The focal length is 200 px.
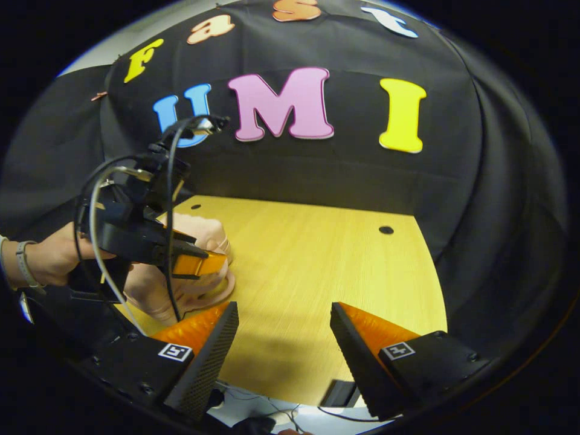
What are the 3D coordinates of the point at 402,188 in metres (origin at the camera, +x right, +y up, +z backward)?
(0.425, 0.127, -0.633)

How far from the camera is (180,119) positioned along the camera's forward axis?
24.91 inches

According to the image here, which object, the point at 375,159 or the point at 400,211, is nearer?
the point at 375,159

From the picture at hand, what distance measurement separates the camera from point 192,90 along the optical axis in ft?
1.78

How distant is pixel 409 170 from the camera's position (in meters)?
0.58

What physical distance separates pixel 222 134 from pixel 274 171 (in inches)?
10.88

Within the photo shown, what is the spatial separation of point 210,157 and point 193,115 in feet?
0.77

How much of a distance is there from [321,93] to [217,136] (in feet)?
1.44

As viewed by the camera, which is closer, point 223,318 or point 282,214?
point 223,318

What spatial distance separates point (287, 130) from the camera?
610 millimetres

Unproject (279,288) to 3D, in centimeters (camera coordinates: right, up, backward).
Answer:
(-2.4, -19.3, -43.5)

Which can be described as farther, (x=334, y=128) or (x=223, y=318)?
(x=334, y=128)

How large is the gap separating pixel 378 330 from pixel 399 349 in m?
0.03

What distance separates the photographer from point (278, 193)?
31.65 inches

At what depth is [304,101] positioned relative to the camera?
20.76 inches

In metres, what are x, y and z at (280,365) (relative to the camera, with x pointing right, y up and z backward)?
(-0.012, -0.304, -0.252)

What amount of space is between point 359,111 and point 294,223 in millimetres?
500

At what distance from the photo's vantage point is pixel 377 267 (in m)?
0.47

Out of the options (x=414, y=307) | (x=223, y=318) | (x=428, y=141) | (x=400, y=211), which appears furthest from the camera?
(x=400, y=211)

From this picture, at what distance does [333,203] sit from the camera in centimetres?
76.7

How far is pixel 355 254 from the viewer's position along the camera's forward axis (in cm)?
52.7

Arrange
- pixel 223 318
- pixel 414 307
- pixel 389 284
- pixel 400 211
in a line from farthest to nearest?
1. pixel 400 211
2. pixel 389 284
3. pixel 414 307
4. pixel 223 318

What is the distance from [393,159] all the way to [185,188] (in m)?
0.97
